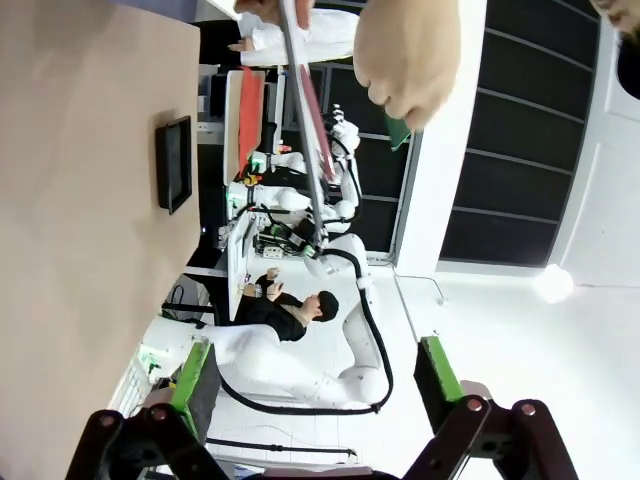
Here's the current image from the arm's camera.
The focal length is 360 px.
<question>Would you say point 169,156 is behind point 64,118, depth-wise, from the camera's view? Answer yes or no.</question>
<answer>yes</answer>
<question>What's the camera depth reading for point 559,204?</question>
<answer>5.17 m</answer>
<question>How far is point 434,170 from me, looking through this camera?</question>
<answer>4.72 m</answer>
